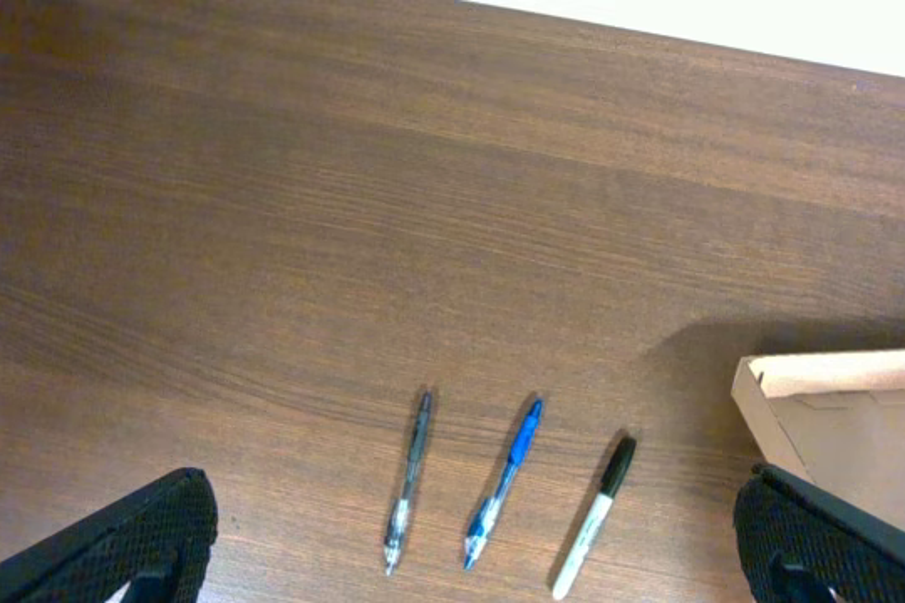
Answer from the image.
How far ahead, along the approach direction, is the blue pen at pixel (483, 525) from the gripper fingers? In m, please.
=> 0.238 m.
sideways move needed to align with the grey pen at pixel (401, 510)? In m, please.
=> Left 0.065 m.
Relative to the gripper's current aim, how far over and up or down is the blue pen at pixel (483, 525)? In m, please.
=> Right 0.001 m, down 0.276 m.
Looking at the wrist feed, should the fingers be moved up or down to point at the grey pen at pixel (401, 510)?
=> Down.
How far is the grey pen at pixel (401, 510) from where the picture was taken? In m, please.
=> 0.434 m.
